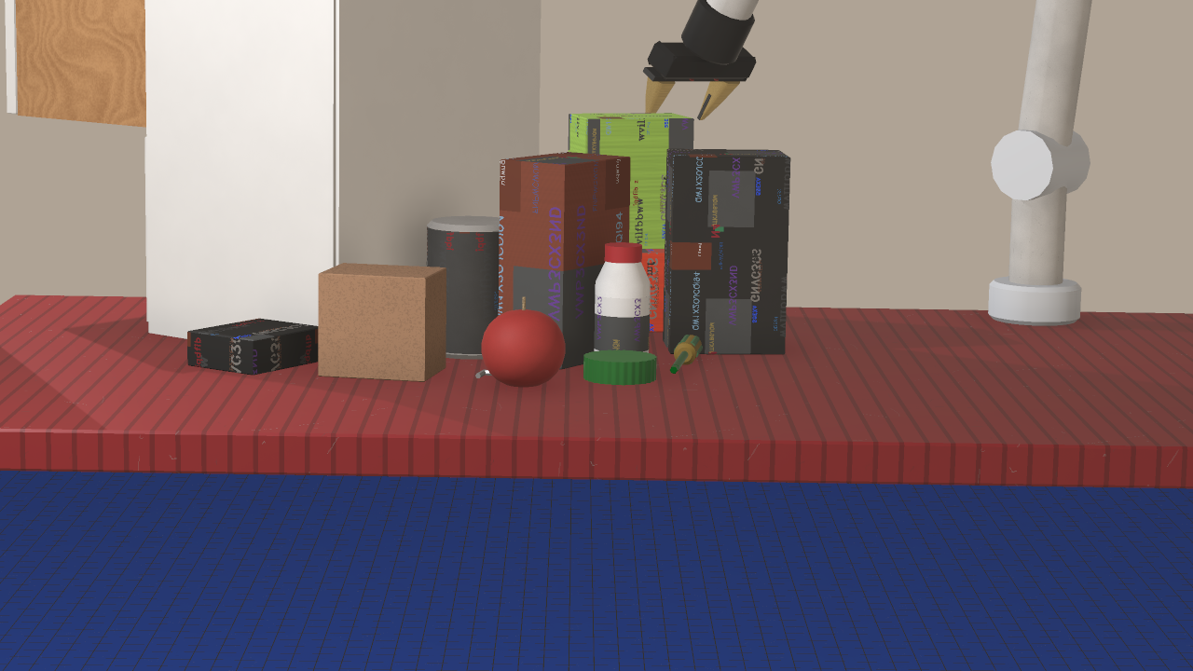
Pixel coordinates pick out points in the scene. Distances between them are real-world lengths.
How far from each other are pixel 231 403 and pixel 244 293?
249 mm

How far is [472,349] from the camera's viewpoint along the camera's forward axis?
6.895ft

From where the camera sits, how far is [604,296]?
81.08 inches

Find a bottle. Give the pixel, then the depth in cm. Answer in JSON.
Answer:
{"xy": [622, 300], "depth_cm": 205.4}

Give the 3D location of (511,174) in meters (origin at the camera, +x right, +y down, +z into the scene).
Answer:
(-0.068, -0.129, 2.070)

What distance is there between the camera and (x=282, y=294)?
210.7cm

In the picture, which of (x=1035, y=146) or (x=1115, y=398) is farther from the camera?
(x=1035, y=146)

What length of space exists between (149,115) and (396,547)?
2.78m

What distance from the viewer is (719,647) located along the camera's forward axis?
168.06 inches

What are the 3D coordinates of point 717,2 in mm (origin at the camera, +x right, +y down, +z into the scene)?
(118, -325, 2516)

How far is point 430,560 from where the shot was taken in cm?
480.5

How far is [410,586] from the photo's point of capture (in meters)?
4.62

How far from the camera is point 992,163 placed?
2.34 meters

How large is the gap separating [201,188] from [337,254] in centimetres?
15.8

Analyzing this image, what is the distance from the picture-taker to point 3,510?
16.879 feet

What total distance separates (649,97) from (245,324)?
0.62 metres

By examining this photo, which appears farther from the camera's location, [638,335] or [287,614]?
[287,614]

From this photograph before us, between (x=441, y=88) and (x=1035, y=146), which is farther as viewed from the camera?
(x=1035, y=146)
